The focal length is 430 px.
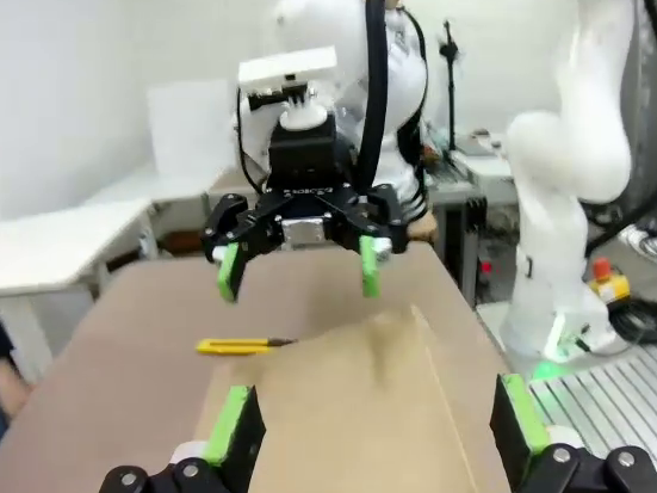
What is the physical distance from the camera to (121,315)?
0.618 m

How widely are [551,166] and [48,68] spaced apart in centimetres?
223.8

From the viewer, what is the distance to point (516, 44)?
2.908 meters

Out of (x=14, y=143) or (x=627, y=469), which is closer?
(x=627, y=469)

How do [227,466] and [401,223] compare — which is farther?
[401,223]

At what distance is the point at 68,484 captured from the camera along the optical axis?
0.322 meters

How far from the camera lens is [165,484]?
0.317 feet

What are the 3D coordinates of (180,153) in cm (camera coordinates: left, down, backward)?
(69.5, -43.8, -192.8)

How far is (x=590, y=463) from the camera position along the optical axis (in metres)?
0.086

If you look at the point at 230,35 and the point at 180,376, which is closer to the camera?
the point at 180,376

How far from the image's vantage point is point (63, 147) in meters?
1.911

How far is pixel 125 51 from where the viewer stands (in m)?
2.573

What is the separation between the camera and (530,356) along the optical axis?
2.148ft

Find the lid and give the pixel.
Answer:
[355, 405]

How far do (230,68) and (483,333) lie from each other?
286.8 cm

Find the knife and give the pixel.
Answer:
(243,345)

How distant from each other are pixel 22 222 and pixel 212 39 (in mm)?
2116

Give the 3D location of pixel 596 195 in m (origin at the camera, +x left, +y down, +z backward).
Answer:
(-0.358, -0.071, -0.501)

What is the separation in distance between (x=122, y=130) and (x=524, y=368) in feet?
8.902
